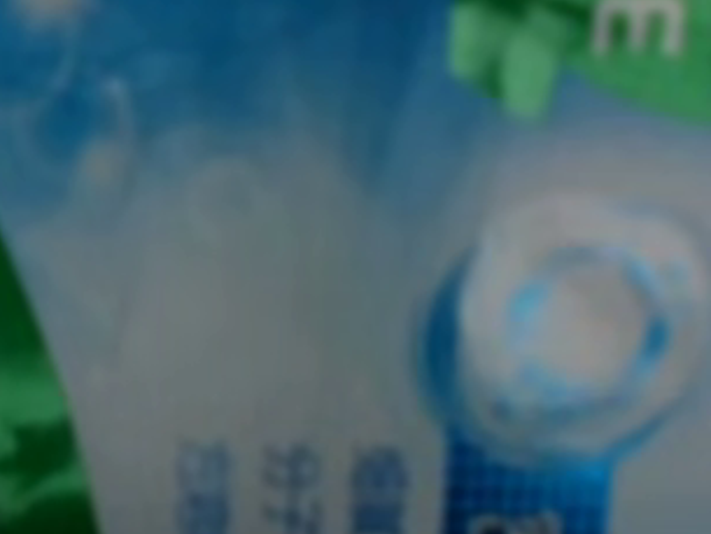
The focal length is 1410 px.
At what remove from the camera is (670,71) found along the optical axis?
0.074m

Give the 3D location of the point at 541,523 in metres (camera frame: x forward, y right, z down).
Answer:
(0.079, 0.010, 0.014)

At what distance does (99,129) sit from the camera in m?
0.073

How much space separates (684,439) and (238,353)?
2.5 centimetres

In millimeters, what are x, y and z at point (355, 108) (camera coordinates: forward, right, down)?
(74, 0, -8)

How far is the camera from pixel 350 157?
0.075 meters

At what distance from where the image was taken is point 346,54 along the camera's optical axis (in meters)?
0.074

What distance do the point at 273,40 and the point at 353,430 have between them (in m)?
0.021

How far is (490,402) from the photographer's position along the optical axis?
0.077 metres

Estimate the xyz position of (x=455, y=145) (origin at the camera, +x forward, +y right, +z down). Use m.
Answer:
(0.075, 0.005, -0.006)

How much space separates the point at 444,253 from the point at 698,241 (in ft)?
0.044

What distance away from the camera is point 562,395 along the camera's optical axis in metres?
0.078

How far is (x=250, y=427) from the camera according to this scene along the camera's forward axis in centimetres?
7.7

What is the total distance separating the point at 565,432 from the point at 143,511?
24 mm

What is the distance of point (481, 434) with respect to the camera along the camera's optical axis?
3.06 inches

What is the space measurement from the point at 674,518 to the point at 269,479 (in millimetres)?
23

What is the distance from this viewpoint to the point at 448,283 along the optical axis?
3.00 inches
